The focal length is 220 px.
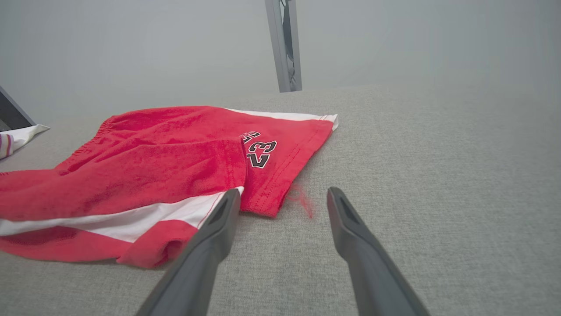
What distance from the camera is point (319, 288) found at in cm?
12.9

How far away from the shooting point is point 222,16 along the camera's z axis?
55.5cm

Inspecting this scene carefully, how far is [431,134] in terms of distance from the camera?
0.740ft

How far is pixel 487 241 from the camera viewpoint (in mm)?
134

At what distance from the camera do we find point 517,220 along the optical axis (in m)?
0.14

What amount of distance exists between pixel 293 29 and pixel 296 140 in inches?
19.04

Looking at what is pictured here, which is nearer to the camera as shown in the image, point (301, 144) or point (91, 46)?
point (301, 144)

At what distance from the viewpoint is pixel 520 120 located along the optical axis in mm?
226

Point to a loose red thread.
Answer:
(302,202)

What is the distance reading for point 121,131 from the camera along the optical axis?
259 mm

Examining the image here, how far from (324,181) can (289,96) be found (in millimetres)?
216

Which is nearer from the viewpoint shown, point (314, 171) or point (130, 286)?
point (130, 286)

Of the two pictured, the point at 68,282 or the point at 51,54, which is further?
the point at 51,54

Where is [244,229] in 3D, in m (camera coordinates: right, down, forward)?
(-0.026, 0.055, 0.164)

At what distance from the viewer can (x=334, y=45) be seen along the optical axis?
1.935ft

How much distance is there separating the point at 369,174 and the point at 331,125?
7.1 centimetres

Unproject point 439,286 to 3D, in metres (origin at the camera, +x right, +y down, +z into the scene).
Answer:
(0.092, 0.074, 0.120)

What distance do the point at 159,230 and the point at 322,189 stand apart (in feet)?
0.41
